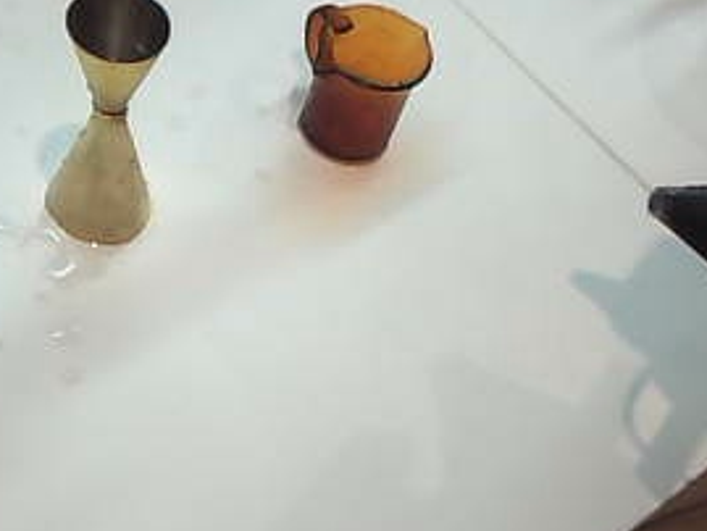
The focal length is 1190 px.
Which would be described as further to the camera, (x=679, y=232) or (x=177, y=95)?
(x=177, y=95)

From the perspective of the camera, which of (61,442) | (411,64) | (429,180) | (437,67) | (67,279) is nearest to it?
(61,442)

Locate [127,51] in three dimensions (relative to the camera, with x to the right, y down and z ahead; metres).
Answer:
(-0.095, -0.090, 0.497)

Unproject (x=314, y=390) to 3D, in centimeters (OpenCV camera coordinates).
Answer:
(-1.8, 5.8, 55.6)

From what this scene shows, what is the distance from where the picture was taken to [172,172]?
0.608m

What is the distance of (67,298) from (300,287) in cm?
11.5

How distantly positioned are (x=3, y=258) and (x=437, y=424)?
0.219 metres

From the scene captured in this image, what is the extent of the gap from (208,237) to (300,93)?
0.378 feet

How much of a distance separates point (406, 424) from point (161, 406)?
11.5 centimetres

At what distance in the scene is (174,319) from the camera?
1.835 ft

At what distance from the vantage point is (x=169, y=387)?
1.764 ft

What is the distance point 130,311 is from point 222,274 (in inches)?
2.01

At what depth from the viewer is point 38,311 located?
542 millimetres

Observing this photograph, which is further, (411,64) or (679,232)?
(411,64)

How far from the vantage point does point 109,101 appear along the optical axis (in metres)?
0.504

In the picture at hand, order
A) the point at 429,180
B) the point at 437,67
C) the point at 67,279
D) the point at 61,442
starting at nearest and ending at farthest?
the point at 61,442
the point at 67,279
the point at 429,180
the point at 437,67

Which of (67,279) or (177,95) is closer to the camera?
(67,279)

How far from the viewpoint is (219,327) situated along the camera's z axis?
1.846 ft

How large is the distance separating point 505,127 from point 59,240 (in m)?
0.263

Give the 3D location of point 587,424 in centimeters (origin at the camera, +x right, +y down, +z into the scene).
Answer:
(11.1, 7.7, 58.4)

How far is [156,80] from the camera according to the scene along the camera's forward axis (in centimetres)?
64.0

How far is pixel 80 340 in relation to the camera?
21.26 inches

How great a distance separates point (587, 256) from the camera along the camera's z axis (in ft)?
2.116
